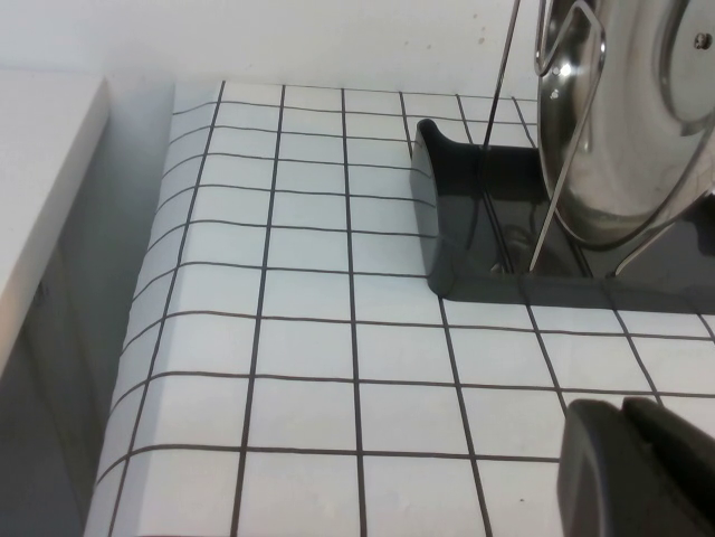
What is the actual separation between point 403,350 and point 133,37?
371 mm

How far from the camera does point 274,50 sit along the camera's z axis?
1.880 feet

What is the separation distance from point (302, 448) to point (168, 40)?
394 mm

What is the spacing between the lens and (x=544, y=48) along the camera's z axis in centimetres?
40.9

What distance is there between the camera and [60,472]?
748 mm

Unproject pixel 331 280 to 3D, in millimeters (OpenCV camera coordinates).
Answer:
(-13, 2, 395)

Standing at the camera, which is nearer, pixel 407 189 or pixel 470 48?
pixel 407 189

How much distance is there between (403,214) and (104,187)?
0.336 m

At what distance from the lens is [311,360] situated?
346 mm

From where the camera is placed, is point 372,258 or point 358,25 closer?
point 372,258

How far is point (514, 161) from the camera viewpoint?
0.500 meters

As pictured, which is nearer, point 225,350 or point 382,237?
point 225,350

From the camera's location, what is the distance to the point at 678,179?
32.4 cm

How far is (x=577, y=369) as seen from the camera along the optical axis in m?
0.354

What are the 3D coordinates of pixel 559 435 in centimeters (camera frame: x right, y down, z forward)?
(9.7, 7.5, 32.1)

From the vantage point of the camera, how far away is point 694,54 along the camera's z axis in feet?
1.024

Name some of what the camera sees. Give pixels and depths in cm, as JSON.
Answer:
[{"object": "white ledge", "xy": [45, 190], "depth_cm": 43.3}, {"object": "lid", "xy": [637, 134], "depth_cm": 35.1}]

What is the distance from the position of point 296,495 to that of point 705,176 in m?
0.231
